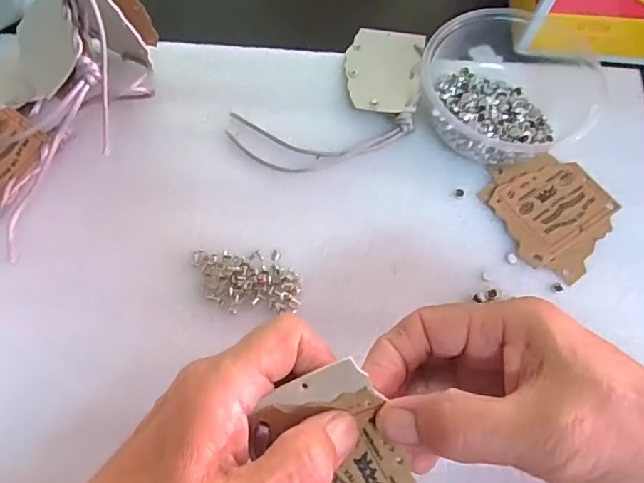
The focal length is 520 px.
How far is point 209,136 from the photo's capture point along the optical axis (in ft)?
1.179

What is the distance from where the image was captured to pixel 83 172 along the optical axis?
330mm

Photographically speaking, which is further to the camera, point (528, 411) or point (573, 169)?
point (573, 169)

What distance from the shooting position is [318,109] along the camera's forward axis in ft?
1.226

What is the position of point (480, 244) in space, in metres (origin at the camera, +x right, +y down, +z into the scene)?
(0.100, 0.002, 0.342)

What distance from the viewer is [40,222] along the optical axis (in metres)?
0.321

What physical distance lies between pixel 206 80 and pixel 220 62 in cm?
2.1

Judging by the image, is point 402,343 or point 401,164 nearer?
point 402,343

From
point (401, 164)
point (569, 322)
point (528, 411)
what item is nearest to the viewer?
point (528, 411)

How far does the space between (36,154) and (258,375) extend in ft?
0.790

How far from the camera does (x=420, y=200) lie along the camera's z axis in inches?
13.93

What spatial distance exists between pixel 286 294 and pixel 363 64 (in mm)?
188

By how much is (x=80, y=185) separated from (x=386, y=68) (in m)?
0.230

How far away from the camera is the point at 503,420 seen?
185 mm

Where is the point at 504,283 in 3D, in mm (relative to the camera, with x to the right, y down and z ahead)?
(112, 26, 332)

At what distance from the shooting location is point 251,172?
352 mm

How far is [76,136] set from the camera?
1.120ft

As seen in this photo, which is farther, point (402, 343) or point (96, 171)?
point (96, 171)

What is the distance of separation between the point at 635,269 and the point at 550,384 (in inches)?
7.54

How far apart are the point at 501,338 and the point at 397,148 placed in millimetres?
189

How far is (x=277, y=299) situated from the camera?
31.5cm

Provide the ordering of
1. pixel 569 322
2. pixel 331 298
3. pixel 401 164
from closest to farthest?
pixel 569 322, pixel 331 298, pixel 401 164

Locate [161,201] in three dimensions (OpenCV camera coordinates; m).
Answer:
(-0.104, -0.026, 0.333)
